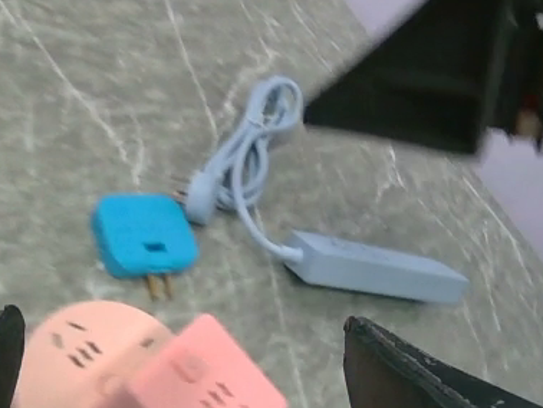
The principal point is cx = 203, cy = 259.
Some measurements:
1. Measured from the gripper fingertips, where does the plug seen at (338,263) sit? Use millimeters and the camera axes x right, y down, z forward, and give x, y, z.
105, -15, 265
